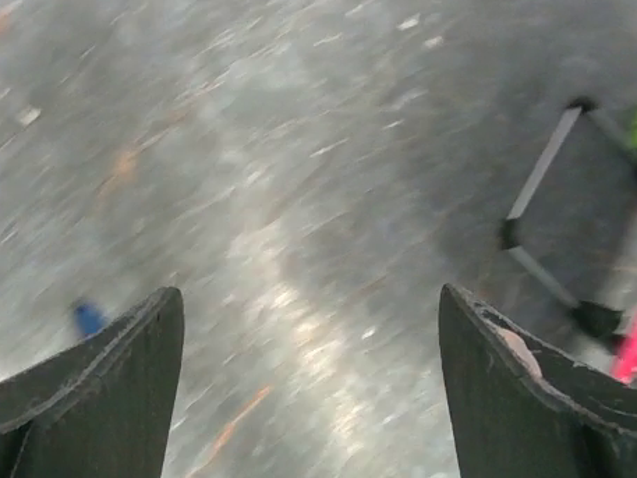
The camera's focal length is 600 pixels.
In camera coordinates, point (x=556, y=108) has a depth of 505 millimetres.
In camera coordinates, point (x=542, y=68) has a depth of 498 millimetres.
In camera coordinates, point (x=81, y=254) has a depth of 345 millimetres.
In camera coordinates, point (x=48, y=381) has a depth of 91 millimetres.
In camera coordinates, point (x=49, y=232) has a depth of 338 millimetres.
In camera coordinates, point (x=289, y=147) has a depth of 400 millimetres.
